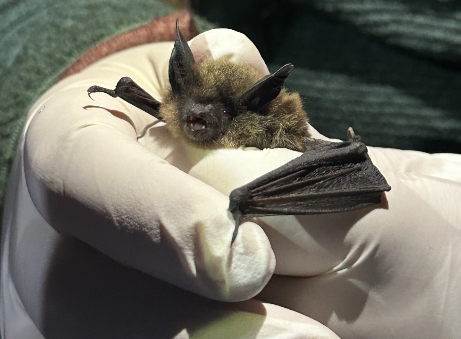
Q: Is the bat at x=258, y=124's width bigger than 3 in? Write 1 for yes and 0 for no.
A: 0
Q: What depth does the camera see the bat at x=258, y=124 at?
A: 4.7 in
